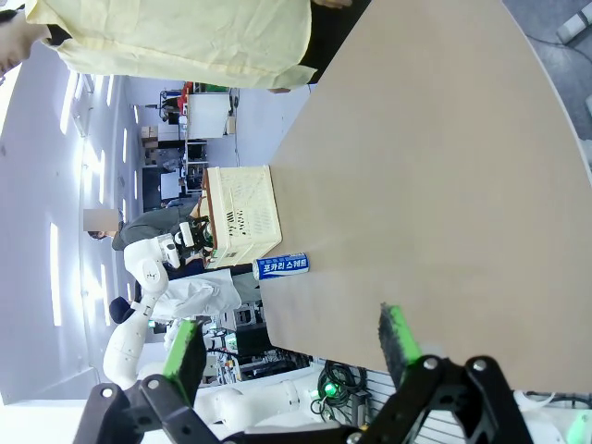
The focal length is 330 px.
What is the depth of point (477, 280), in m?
0.351
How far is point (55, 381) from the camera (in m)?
2.349
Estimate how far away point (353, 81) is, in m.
0.549
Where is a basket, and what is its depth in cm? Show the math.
Pixel: (241, 201)
Opposite edges: (210, 218), (277, 215)
Size in the image = sqrt((277 - 210)^2 + (218 - 215)^2) = 67 px
True size: about 19.8 cm
Distance from the camera = focal length * true size / size in the image = 330 * 19.8 / 67 = 97.5 cm
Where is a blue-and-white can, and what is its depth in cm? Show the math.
Pixel: (290, 264)
Opposite edges: (254, 270), (308, 262)
Size in the image = sqrt((308 - 254)^2 + (270 - 262)^2) = 55 px
True size: about 13.5 cm
Distance from the camera = focal length * true size / size in the image = 330 * 13.5 / 55 = 81.0 cm
